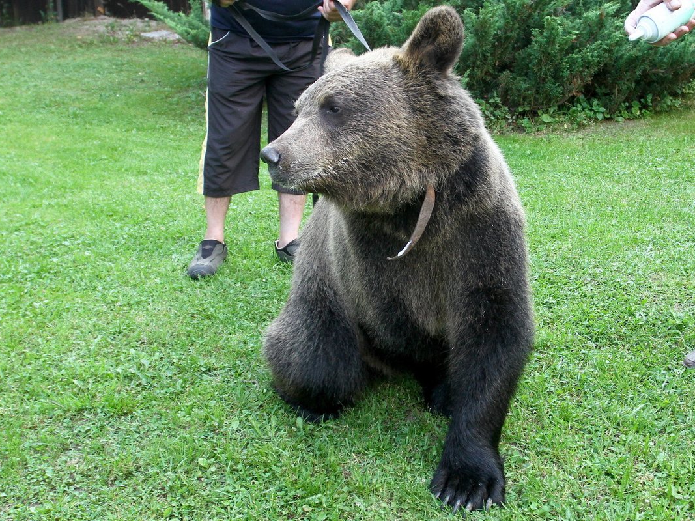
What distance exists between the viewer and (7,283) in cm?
514

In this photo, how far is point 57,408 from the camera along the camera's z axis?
3.51m

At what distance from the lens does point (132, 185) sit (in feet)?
26.4

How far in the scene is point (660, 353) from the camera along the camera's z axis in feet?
12.5

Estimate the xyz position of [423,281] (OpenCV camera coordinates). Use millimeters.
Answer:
(344, 96, 2922)

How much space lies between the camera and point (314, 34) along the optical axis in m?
4.78

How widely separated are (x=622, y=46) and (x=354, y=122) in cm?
795

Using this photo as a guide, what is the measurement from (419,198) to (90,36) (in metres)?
18.9

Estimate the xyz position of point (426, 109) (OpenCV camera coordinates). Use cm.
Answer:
(34, -64, 274)

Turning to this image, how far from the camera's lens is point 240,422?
3.38 m

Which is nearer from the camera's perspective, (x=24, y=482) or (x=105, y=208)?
(x=24, y=482)

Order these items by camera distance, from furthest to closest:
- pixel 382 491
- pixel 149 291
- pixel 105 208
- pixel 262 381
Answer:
1. pixel 105 208
2. pixel 149 291
3. pixel 262 381
4. pixel 382 491

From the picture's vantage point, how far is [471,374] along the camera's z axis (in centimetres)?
287

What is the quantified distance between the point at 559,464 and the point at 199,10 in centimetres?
1079

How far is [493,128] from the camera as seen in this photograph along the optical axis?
33.0 feet

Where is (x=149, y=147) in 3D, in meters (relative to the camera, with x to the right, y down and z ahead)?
(-3.09, -1.76, 10.18)

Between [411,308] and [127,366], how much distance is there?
1874 millimetres

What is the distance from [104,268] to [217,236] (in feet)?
3.20

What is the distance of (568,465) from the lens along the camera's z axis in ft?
9.63

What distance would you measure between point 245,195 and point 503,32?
4695 millimetres

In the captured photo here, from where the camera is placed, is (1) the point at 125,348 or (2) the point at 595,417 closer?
(2) the point at 595,417

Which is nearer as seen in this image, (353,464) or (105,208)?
(353,464)

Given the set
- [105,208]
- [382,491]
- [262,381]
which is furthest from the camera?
[105,208]
